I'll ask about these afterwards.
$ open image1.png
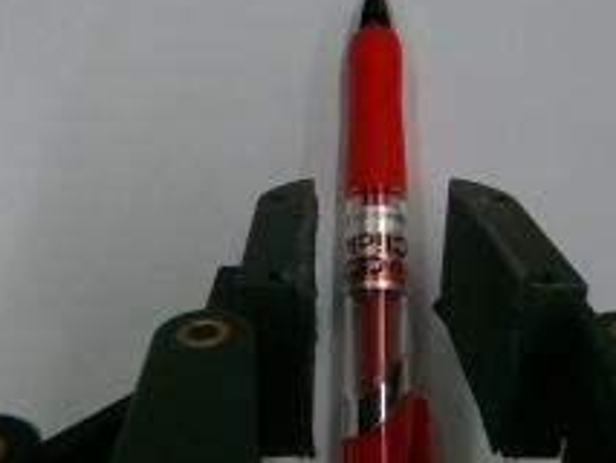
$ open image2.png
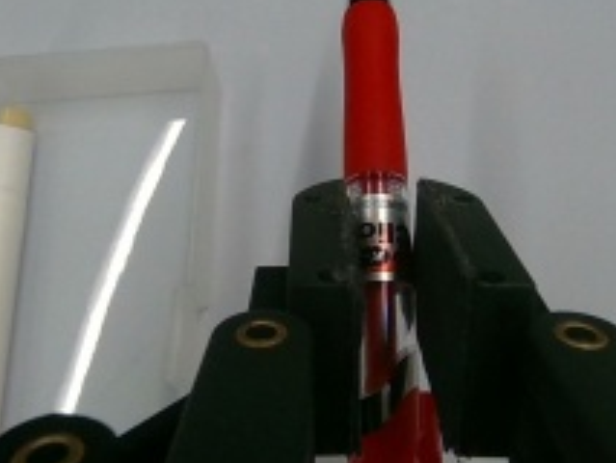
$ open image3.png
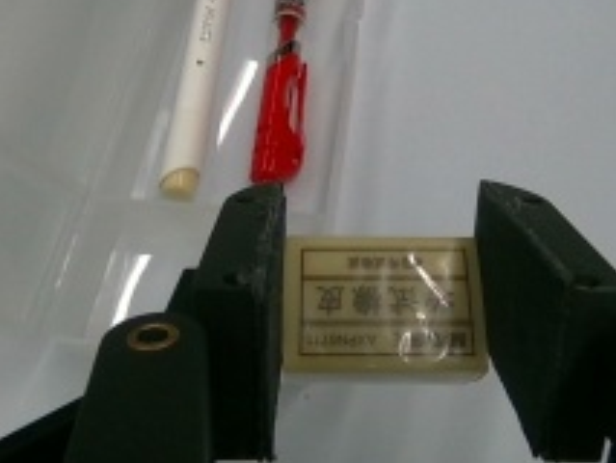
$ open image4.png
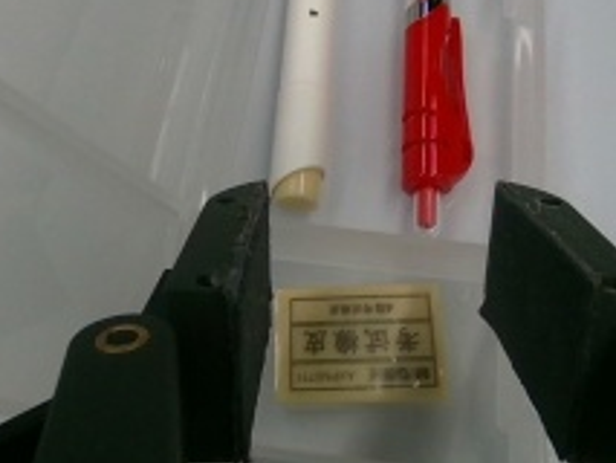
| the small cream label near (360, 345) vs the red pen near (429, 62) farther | The red pen |
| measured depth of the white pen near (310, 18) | 15 cm |
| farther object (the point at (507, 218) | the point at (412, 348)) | The point at (412, 348) |
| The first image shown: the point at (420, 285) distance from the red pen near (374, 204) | 2 cm |
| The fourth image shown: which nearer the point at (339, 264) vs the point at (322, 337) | The point at (322, 337) |
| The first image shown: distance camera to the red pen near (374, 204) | 11 cm |
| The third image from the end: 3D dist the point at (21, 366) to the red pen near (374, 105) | 12 cm |
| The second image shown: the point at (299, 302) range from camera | 7 cm |
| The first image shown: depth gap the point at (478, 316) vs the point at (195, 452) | 3 cm |
